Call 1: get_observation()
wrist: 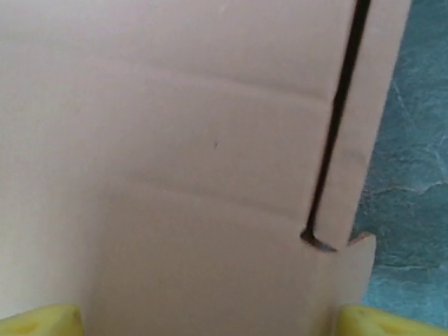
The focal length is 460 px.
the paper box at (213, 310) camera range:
8.5 centimetres
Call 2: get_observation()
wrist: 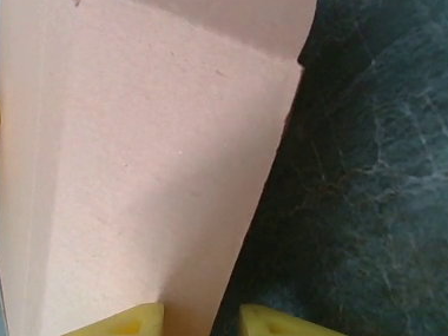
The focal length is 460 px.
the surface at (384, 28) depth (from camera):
7.6 centimetres
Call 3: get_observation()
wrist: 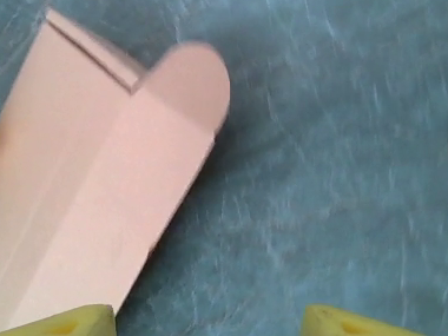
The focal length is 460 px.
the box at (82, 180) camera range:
19.3 centimetres
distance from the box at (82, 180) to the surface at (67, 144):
2.3 centimetres
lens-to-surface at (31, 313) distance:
20.1 centimetres
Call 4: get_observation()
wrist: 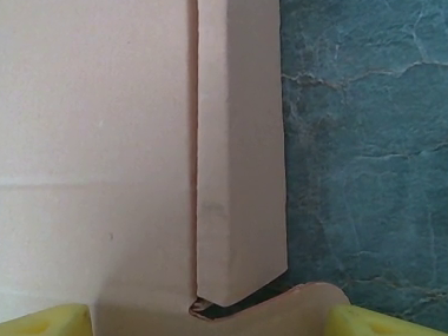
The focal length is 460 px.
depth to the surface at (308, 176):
11.8 centimetres
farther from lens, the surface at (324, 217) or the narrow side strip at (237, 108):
The surface at (324, 217)
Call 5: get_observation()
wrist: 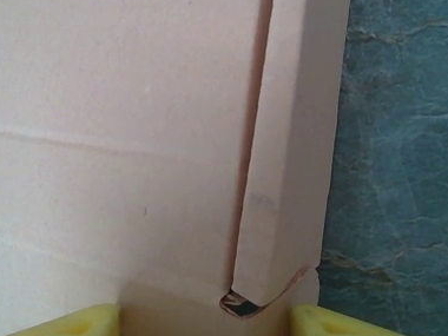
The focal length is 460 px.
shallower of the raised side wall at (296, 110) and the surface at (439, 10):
The raised side wall at (296, 110)
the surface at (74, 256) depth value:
9.9 centimetres
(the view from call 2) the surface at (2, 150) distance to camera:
16.8 centimetres
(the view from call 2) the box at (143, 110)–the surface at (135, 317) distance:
3.7 centimetres
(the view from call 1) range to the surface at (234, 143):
8.1 centimetres
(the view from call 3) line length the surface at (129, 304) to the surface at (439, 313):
13.8 centimetres
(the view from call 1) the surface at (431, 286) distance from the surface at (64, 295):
8.8 centimetres
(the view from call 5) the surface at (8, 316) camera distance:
11.2 centimetres
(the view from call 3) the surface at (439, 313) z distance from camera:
14.2 centimetres
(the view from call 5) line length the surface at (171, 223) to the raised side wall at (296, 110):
3.1 centimetres
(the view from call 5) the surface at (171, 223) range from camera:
8.7 centimetres
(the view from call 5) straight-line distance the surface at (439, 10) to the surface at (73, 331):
10.0 centimetres
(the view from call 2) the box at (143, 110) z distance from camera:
7.5 centimetres
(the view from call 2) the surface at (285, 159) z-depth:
10.0 centimetres
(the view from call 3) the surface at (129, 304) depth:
22.2 centimetres
